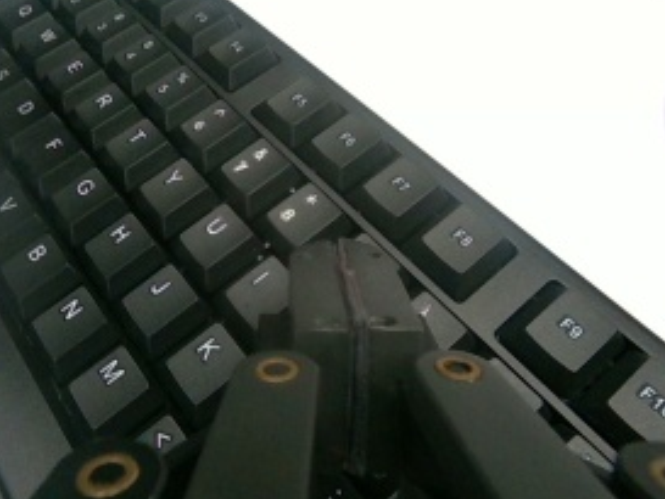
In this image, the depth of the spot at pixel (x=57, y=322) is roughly 11 centimeters.
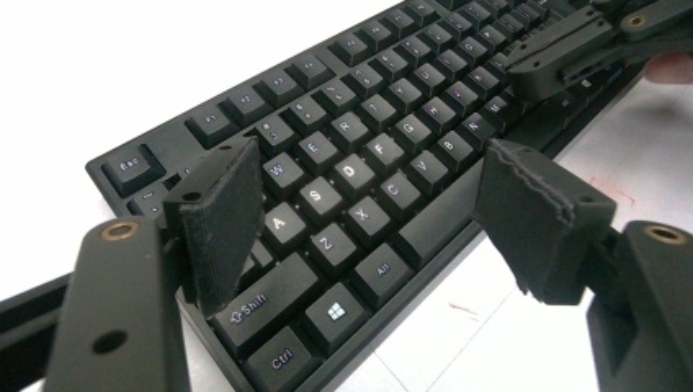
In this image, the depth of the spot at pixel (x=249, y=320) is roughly 12 centimeters.
